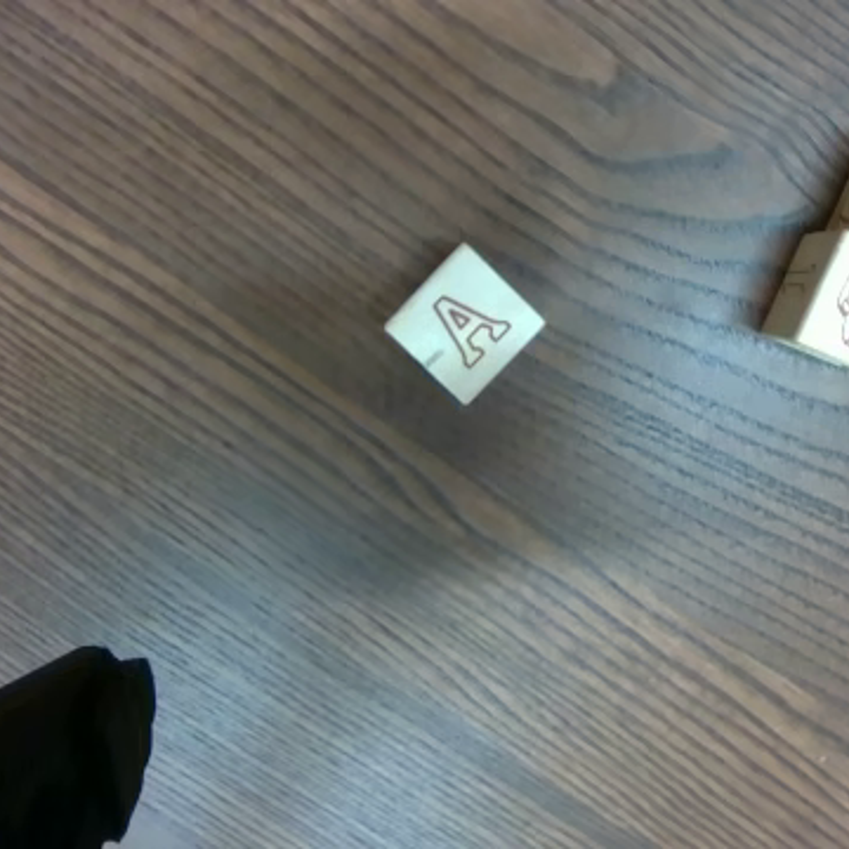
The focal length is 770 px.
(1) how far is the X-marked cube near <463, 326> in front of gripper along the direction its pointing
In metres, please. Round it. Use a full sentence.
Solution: In the pointing direction, the distance still to close between the jaws and the X-marked cube near <463, 326> is 0.12 m.
